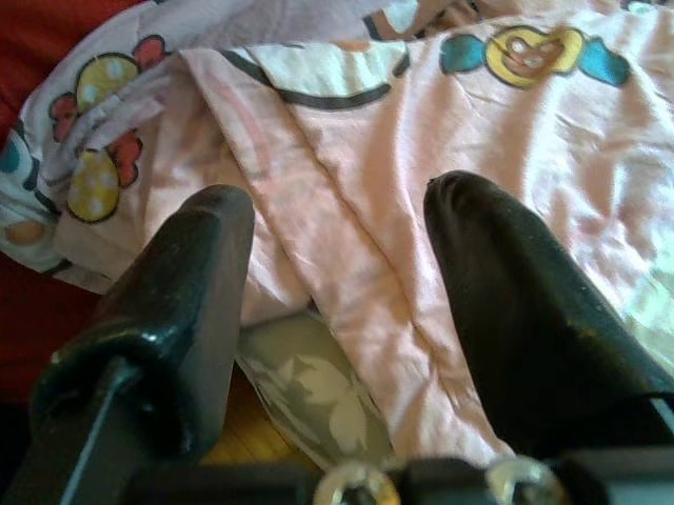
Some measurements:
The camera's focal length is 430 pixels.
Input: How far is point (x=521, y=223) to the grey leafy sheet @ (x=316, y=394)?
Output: About 26 centimetres, straight-line.
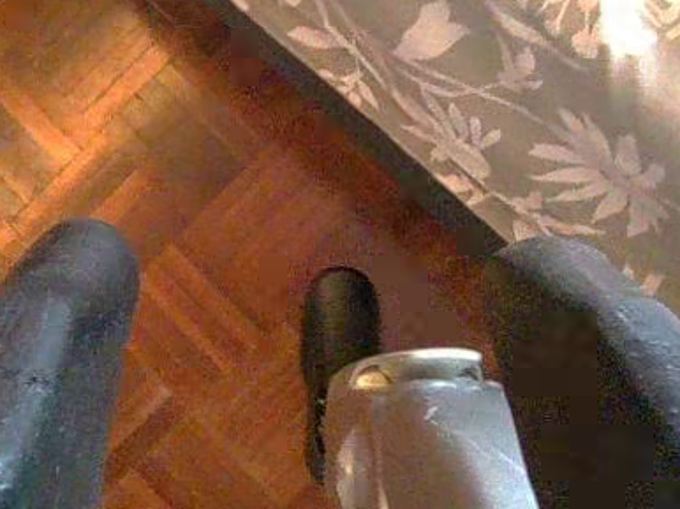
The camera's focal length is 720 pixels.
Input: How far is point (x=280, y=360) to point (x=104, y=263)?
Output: About 60 centimetres, straight-line.
